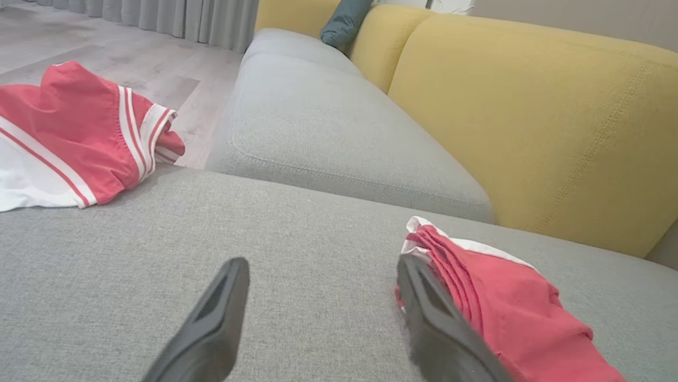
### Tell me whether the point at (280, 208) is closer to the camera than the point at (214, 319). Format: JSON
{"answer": false}

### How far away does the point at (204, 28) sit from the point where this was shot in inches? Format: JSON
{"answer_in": 139.2}

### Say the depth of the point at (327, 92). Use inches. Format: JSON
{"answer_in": 42.3}

